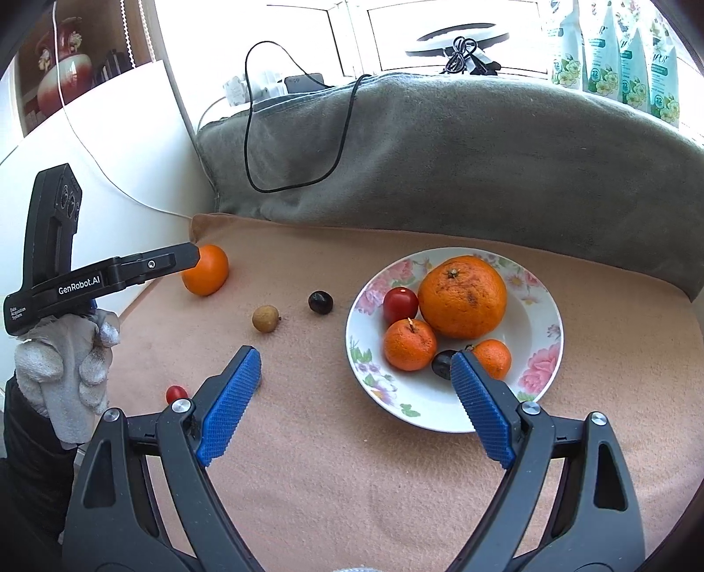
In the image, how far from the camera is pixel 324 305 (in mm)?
266

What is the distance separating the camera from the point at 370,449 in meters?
0.166

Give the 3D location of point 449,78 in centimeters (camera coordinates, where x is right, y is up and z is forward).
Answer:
(8.9, 18.6, 19.0)

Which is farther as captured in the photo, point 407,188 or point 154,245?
point 154,245

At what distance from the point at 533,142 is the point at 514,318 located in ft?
0.517

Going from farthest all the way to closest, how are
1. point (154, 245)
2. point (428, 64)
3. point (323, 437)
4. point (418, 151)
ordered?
point (428, 64), point (154, 245), point (418, 151), point (323, 437)

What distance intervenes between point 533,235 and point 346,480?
0.288 meters

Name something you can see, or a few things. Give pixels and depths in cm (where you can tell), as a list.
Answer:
- cherry tomato (175, 394)
- floral plate (536, 308): 19.2 cm
- dark grape (442, 362): 18.7 cm
- ring light (480, 34)

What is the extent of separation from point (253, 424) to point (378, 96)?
326mm

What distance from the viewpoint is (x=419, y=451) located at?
0.158 metres

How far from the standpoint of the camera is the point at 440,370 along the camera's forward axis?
18.7 centimetres

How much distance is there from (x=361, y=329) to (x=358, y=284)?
83 millimetres

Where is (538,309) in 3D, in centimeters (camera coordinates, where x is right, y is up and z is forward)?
(15.7, -2.6, 19.1)

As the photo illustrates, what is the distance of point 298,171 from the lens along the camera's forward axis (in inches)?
12.93

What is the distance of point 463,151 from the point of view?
215 mm

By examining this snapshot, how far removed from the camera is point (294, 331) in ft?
0.875

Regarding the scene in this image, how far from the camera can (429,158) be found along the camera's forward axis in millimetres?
233

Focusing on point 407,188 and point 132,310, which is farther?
point 132,310
